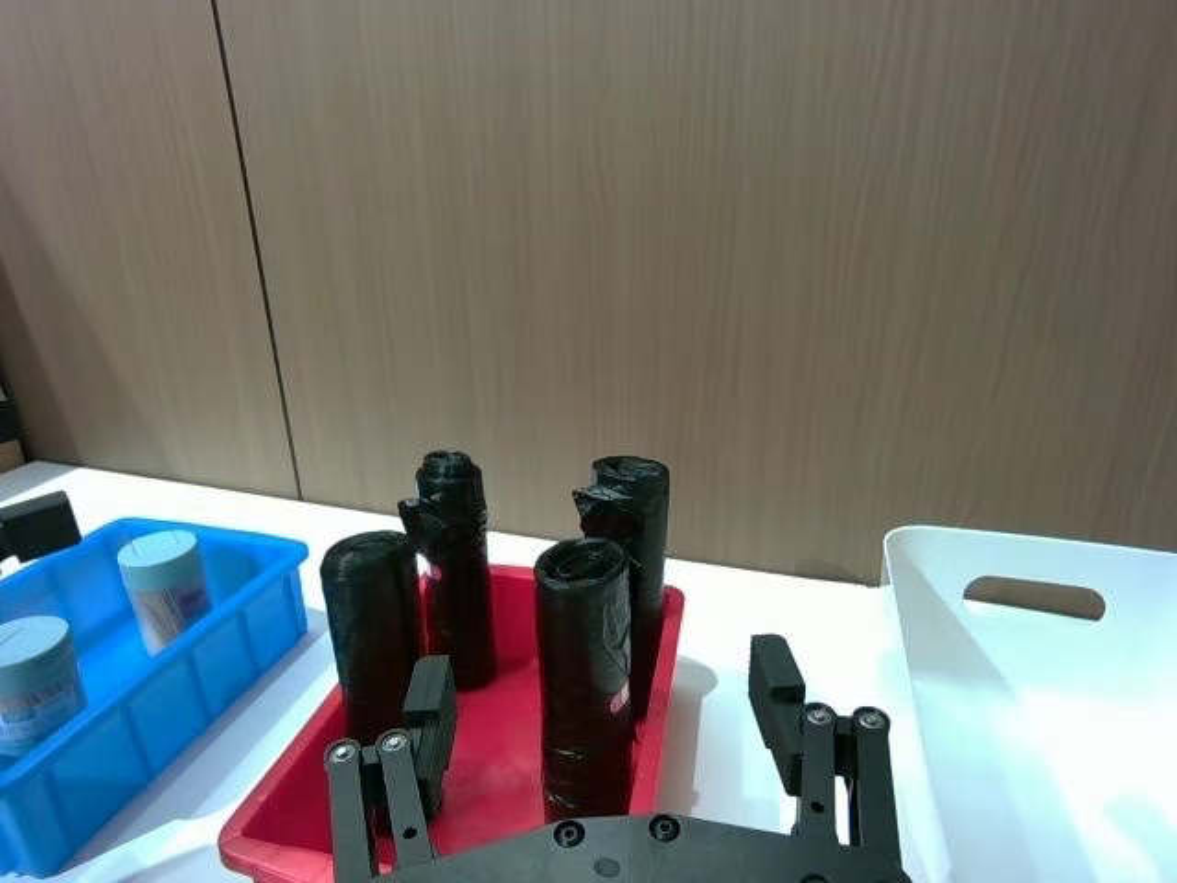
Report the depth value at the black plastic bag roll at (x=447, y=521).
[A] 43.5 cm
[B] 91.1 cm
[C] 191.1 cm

[A]

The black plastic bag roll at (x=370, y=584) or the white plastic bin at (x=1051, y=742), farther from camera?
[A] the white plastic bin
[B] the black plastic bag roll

[A]

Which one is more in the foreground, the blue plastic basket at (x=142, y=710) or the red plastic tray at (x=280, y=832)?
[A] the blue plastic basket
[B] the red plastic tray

[B]

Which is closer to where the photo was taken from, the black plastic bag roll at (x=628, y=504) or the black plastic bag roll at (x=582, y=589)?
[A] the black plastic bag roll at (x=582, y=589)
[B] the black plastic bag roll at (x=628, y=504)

[A]

